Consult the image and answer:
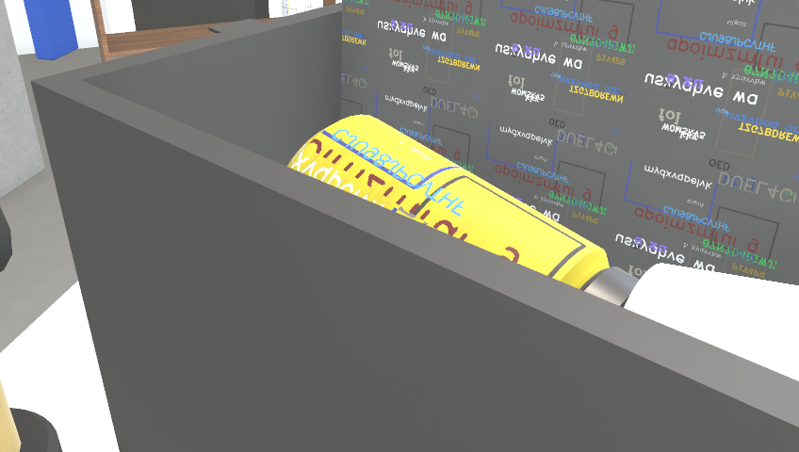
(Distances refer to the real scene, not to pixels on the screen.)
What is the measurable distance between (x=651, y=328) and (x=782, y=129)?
0.434 ft

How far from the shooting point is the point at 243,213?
0.218m

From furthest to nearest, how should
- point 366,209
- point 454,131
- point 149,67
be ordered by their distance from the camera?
point 454,131
point 149,67
point 366,209

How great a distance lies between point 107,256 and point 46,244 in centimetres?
168.9

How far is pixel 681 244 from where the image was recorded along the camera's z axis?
11.17 inches

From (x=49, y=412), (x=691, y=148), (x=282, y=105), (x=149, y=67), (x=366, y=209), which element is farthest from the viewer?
(x=49, y=412)

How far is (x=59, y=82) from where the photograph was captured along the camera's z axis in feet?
0.906

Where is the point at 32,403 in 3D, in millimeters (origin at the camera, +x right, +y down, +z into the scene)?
(-216, 105, 441)

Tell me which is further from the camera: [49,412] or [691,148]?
[49,412]

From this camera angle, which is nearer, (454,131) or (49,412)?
(454,131)

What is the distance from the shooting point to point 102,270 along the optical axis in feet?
0.988

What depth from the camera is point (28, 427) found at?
376 mm

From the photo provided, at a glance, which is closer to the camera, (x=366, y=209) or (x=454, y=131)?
(x=366, y=209)

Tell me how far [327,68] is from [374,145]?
0.124m

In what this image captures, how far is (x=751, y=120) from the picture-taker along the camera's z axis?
25.4cm

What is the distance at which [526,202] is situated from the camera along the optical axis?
1.062 ft

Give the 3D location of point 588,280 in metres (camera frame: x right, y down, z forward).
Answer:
(0.059, 0.017, 0.234)

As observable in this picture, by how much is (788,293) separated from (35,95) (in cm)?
26.3

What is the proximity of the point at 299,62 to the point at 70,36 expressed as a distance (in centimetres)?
312.9

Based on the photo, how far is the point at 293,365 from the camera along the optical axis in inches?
9.15

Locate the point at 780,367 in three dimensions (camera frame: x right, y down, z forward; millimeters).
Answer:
(97, 36, 191)

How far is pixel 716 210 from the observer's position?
0.271 m

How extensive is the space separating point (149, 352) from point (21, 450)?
119 mm
